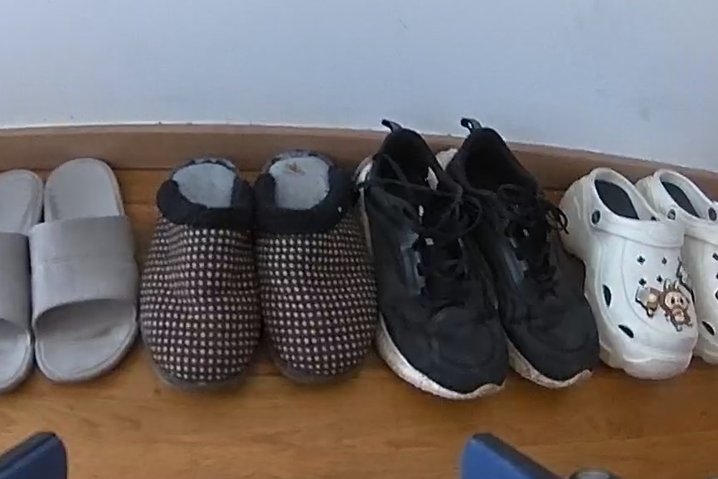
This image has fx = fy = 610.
**Question:** With an aperture of 0.06 m, is the gripper wide enough for the light grey slides?
**Answer:** No.

**Question:** Please say which way the light grey slides must be moved horizontally for it to be centred in this photo.
**Answer:** Right.

**Question:** Is the white clogs to the right of the dotted brown slippers or to the left of it, in the image?
**Answer:** Right.

**Question:** So in this shot, is the dotted brown slippers right or left of the black sneakers?
**Answer:** Left.

